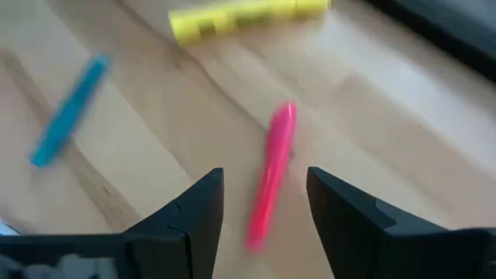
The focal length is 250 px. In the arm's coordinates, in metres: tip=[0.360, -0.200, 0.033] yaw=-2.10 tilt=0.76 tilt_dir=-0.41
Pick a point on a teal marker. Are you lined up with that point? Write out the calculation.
Teal marker: pixel (64, 120)
Going straight down, the gripper lands at: (272, 194)
Gap right in the image ≈ -0.138 m
Gap up in the image ≈ 0.049 m
Image right, in the arm's axes = (cos(yaw), sin(yaw)) = (cos(-2.10), sin(-2.10)) = (-0.505, -0.863)
Image up, in the arm's axes = (-sin(yaw), cos(yaw)) = (0.863, -0.505)
Move = gap right × image right + gap up × image up = -0.138 × (-0.505, -0.863) + 0.049 × (0.863, -0.505) = (0.112, 0.094) m
Goal = tip + move = (0.360, -0.200) + (0.112, 0.094) = (0.472, -0.106) m
Length of the move = √(0.112² + 0.094²) = 0.146 m
Lined up (within 0.02 m)? 0.146 ≥ 0.02, so no
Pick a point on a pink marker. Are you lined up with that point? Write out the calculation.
Pink marker: pixel (283, 123)
Going straight down, the gripper lands at: (272, 194)
Gap right in the image ≈ 0.008 m
Gap up in the image ≈ 0.043 m
Image right, in the arm's axes = (cos(yaw), sin(yaw)) = (cos(-2.10), sin(-2.10)) = (-0.505, -0.863)
Image up, in the arm's axes = (-sin(yaw), cos(yaw)) = (0.863, -0.505)
Move = gap right × image right + gap up × image up = 0.008 × (-0.505, -0.863) + 0.043 × (0.863, -0.505) = (0.033, -0.029) m
Goal = tip + move = (0.360, -0.200) + (0.033, -0.029) = (0.393, -0.229) m
Length of the move = √(0.033² + (-0.029)²) = 0.044 m
Lined up (within 0.02 m)? 0.044 ≥ 0.02, so no
